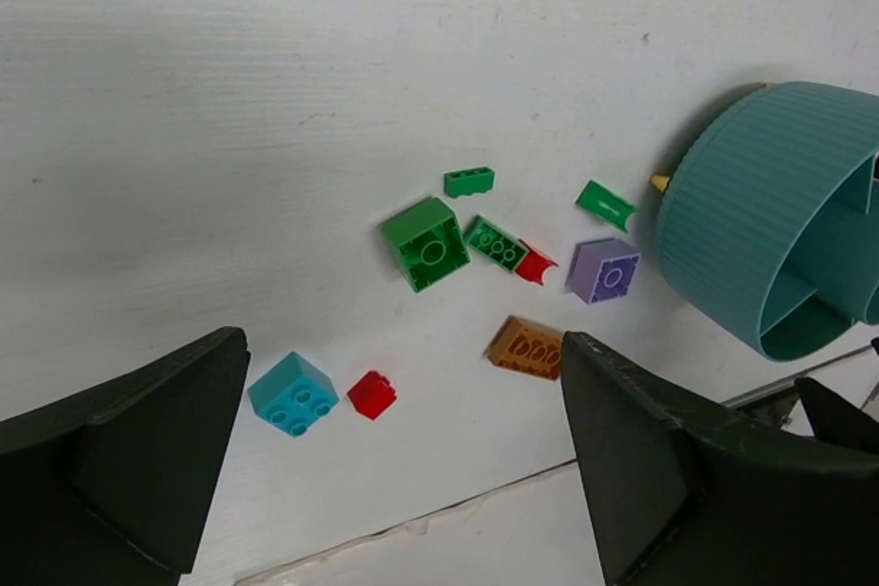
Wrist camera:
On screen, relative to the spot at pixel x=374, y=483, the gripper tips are higher.
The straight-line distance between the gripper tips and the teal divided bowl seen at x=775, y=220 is 8.7 inches.
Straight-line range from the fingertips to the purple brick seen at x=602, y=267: 8.6 inches.
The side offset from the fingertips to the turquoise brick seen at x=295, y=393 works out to 2.2 inches to the left.
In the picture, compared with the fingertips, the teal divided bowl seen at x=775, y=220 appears higher.
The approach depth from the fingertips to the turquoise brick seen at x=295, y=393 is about 2.0 inches.
